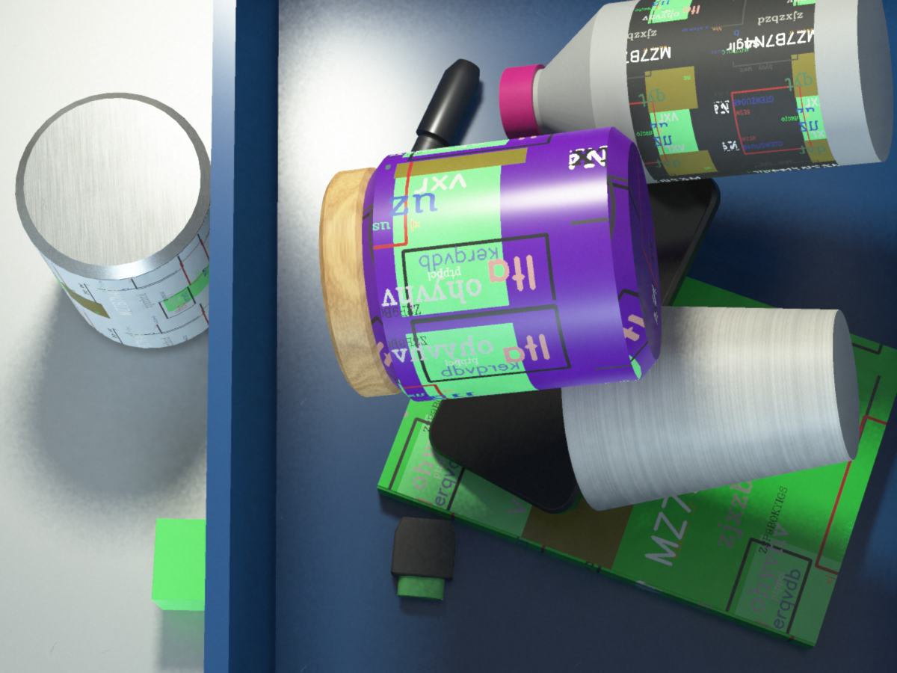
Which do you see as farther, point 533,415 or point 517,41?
point 517,41

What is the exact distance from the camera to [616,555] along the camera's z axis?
828mm

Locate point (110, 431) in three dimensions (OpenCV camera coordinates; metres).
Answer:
(-0.140, 0.040, 0.859)

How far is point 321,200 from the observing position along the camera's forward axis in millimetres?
881

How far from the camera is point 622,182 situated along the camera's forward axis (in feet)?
2.193

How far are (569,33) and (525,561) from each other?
0.761 feet

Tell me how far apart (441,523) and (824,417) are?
18.7 cm

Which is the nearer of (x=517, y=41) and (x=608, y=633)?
(x=608, y=633)

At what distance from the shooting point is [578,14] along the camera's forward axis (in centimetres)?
90.1

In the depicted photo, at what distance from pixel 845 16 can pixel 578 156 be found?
0.118 m

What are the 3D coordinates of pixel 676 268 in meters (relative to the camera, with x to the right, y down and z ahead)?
(0.088, -0.026, 0.797)

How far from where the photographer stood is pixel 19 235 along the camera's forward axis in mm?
881

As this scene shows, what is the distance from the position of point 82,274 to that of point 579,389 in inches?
7.47

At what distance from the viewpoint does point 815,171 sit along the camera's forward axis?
88.2 centimetres

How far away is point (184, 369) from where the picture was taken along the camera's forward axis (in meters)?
0.866

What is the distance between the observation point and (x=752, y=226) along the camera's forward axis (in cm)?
87.6

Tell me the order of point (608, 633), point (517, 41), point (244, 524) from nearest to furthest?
point (244, 524) → point (608, 633) → point (517, 41)
